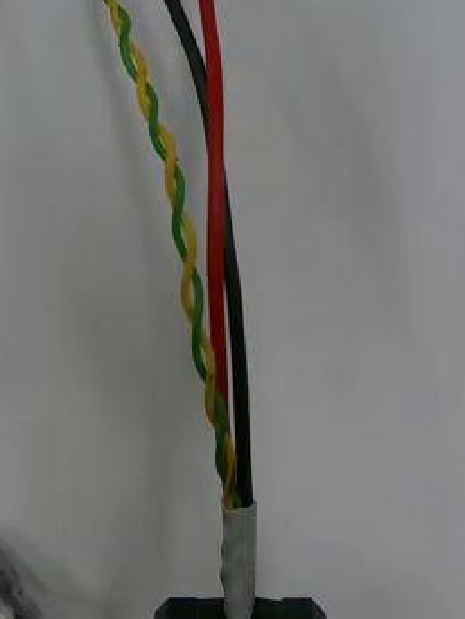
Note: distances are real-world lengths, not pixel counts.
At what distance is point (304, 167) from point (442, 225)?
0.083 feet

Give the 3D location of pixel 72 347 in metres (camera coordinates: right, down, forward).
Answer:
(-0.029, 0.007, 0.128)

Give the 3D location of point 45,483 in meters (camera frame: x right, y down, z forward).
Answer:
(-0.036, 0.033, 0.138)

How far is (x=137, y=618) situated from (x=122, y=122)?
9.9 cm

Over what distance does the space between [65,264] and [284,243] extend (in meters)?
0.038

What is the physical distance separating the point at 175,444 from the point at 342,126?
6.5 centimetres

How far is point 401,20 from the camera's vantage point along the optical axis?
0.107m

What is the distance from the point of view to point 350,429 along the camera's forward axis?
0.432ft

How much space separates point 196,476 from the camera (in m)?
0.136

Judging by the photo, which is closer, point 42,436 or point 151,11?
point 151,11

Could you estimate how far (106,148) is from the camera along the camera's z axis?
11.6 centimetres

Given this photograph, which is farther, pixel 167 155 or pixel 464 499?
pixel 464 499

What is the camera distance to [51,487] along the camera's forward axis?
0.453ft

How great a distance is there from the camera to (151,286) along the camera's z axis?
124mm

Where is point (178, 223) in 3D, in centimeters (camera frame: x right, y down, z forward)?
(-0.9, -1.5, 11.9)

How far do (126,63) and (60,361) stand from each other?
5.4cm

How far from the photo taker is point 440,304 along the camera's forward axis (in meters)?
0.123

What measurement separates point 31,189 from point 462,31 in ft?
0.243

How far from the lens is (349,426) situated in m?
0.131

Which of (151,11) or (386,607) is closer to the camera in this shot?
(151,11)

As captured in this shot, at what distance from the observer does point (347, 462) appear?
0.134 m
